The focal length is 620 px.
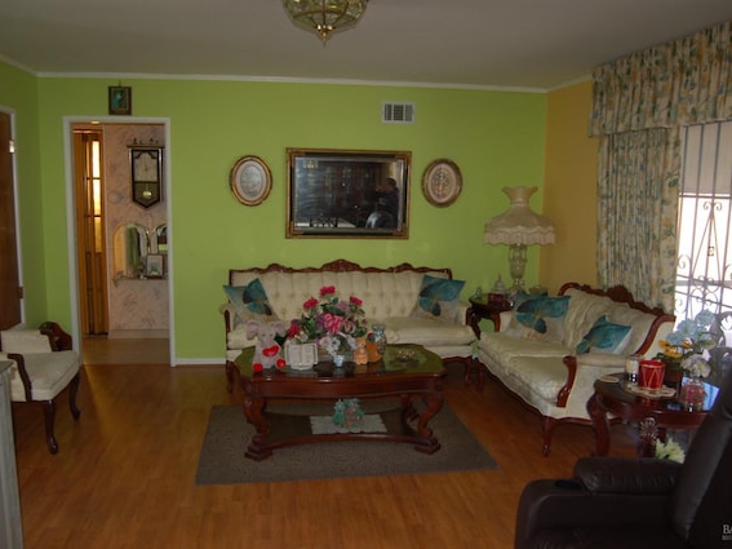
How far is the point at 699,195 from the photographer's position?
416 centimetres

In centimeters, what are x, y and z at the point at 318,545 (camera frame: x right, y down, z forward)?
(-23, 128, 293)

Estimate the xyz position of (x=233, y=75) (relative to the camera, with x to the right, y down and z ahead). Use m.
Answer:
(-1.18, -1.76, 5.49)

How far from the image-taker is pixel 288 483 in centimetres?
353

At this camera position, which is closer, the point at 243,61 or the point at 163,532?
the point at 163,532

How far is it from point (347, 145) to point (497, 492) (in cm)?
345

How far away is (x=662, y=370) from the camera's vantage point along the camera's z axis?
11.0ft

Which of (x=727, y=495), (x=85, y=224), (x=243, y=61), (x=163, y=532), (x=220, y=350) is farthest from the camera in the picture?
(x=85, y=224)

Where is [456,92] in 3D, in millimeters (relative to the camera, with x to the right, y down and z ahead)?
(850, -1714, 5868)

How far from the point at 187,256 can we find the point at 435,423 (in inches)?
109

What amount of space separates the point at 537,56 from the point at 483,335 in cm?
220

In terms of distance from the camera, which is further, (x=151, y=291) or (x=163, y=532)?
(x=151, y=291)

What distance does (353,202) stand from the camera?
585 cm

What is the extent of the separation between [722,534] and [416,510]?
5.02ft

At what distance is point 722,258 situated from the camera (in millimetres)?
3968

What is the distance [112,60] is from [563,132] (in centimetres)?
393

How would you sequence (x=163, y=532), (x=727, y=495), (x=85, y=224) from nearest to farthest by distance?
(x=727, y=495) < (x=163, y=532) < (x=85, y=224)

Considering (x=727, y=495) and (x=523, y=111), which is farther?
(x=523, y=111)

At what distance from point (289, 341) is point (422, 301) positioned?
6.56 feet

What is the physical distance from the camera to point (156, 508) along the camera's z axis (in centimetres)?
322

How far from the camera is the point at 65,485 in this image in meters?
3.46

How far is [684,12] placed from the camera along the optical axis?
348cm

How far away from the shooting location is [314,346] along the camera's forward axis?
391cm
